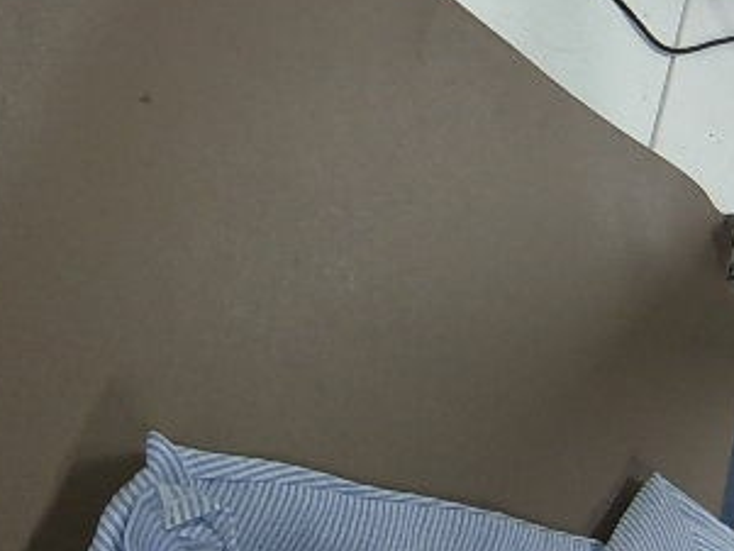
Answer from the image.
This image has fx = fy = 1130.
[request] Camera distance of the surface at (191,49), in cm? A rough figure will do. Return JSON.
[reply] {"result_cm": 36}
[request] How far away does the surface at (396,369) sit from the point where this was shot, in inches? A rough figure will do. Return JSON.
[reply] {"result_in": 15}
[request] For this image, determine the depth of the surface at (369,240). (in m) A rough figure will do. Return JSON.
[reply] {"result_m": 0.38}
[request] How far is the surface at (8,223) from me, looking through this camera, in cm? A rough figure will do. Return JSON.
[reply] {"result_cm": 31}
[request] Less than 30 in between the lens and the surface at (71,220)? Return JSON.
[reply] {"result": true}
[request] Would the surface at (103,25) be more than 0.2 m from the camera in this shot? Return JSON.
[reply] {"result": true}
